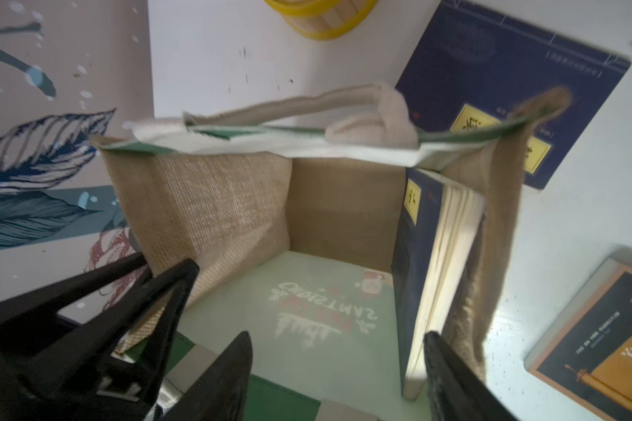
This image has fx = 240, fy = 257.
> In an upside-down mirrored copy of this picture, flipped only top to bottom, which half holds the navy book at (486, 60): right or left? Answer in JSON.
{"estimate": "right"}
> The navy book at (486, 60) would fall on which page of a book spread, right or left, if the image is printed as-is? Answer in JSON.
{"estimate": "right"}
